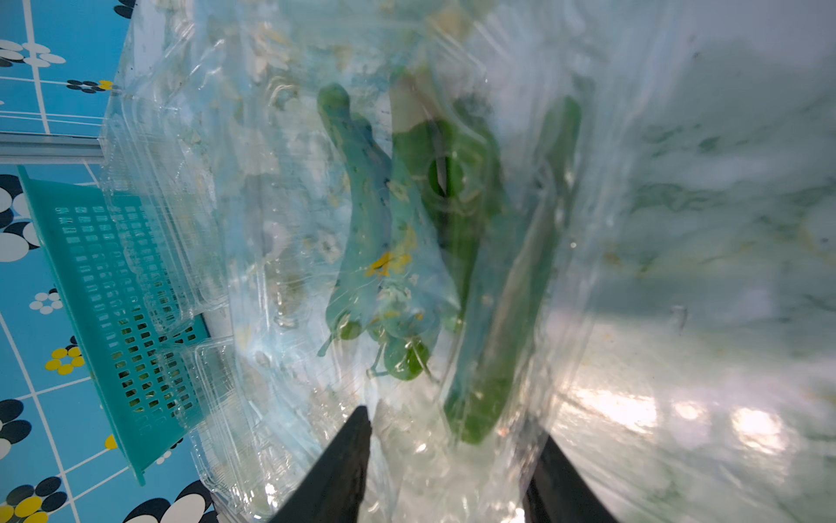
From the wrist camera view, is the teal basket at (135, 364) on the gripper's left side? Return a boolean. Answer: true
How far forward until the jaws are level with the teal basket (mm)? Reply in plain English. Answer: Counting only the direction the gripper points, the teal basket is ahead of the jaw tips by 188 millimetres.
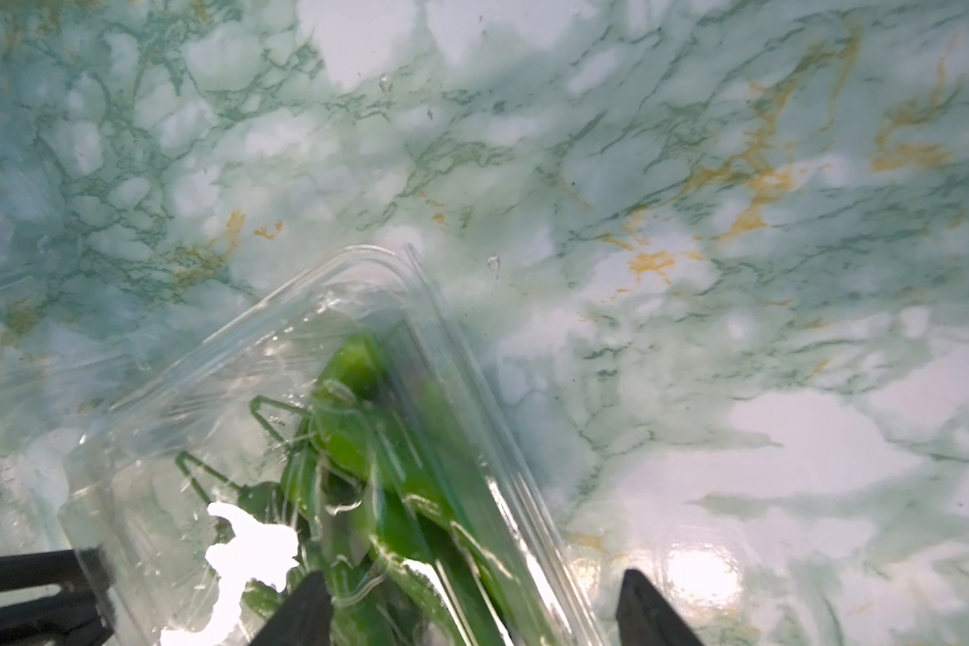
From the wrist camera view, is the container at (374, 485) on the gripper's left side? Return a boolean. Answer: true
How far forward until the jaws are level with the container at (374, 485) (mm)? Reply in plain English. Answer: Counting only the direction the gripper points, the container at (374, 485) is ahead of the jaw tips by 56 millimetres.
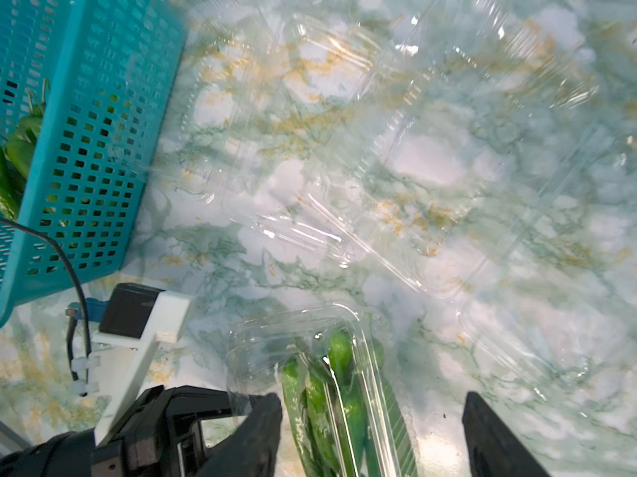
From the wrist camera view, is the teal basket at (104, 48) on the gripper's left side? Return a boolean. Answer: true
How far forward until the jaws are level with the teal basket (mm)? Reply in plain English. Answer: Counting only the direction the gripper points, the teal basket is ahead of the jaw tips by 236 millimetres.
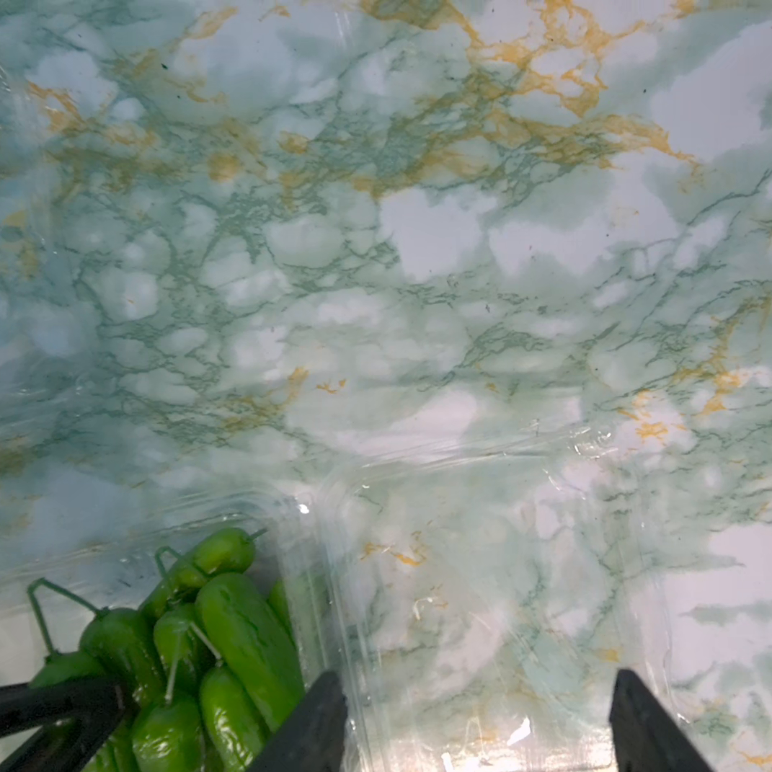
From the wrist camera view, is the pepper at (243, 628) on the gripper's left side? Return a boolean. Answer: true
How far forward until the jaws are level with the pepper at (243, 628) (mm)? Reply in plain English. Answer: Counting only the direction the gripper points, the pepper at (243, 628) is ahead of the jaw tips by 71 millimetres.
